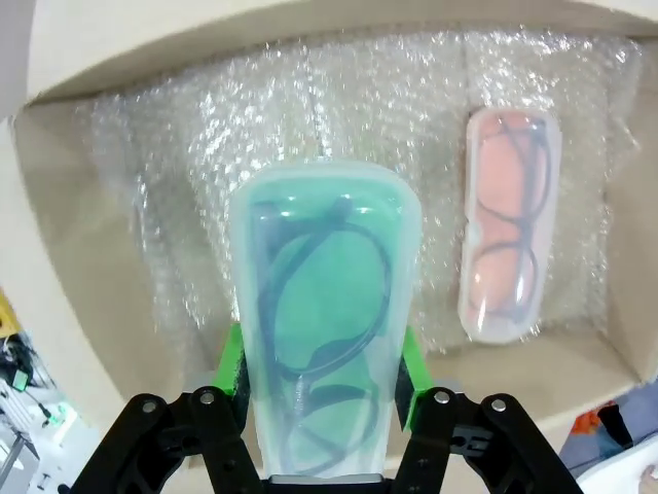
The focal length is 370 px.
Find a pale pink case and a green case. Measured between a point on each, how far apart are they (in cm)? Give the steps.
Pale pink case: at (508, 221), depth ≈ 22.2 cm
Green case: at (324, 340), depth ≈ 12.6 cm
Offset across the image ≈ 12.8 cm
Depth offset = 22.2 − 12.6 = 9.6 cm
Total distance = √(offset across the image² + depth offset²) = √(12.8² + 9.6²) = 16.0 cm
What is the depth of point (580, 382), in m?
0.226
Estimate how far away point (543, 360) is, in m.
0.255
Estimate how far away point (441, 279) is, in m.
0.263
